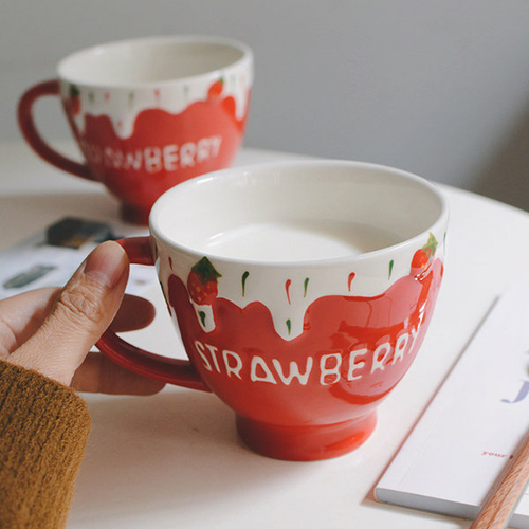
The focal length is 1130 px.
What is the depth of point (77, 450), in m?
0.42
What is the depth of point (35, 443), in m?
0.41
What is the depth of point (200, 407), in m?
0.49
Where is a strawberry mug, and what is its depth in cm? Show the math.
Position in the image: (295, 296)
Edges: (162, 379), (444, 201)
Apparent size = sqrt((444 - 162)^2 + (379 - 201)^2) = 333 px
Actual size ≈ 12.8 cm
Distance from the camera = focal length * actual size / apparent size = 1130 * 12.8 / 333 = 43.4 cm
